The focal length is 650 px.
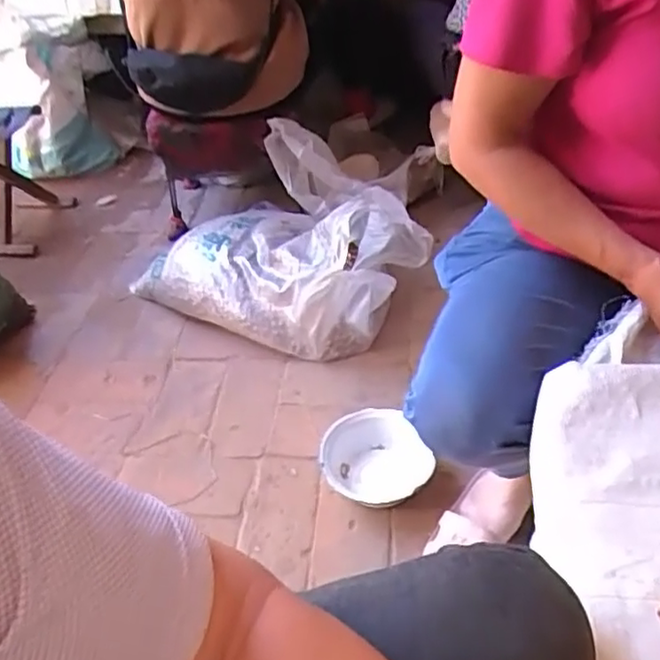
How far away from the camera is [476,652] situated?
38.0 cm

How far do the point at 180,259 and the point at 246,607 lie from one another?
1.055m

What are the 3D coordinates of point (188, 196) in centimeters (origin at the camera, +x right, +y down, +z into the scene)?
(-35.0, -33.0, 161.8)

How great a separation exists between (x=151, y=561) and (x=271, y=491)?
2.489 ft

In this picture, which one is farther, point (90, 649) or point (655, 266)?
point (655, 266)

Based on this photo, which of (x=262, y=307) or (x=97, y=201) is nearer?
(x=262, y=307)

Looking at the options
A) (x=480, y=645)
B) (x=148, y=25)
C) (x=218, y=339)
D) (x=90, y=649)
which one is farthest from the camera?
(x=218, y=339)

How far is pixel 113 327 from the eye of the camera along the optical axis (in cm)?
133.8

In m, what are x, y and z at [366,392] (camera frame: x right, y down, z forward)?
(0.066, 0.113, 1.179)

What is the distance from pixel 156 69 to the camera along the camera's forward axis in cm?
115.3

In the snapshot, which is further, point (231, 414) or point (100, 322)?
point (100, 322)

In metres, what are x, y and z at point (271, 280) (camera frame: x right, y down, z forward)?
(-0.111, -0.092, 1.229)

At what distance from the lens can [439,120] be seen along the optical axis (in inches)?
60.00

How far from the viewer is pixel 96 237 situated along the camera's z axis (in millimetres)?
1514

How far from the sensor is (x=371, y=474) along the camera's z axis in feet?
3.464

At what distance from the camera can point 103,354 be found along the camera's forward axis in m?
1.326

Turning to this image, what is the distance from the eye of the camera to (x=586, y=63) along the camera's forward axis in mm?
692

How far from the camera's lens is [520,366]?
2.160 ft

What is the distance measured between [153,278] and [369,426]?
0.563 metres

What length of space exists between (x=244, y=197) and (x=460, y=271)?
0.936 meters

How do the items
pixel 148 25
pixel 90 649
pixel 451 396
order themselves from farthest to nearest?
1. pixel 148 25
2. pixel 451 396
3. pixel 90 649

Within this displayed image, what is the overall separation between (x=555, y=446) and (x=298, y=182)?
3.178 ft

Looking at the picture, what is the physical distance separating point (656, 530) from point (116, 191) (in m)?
1.607
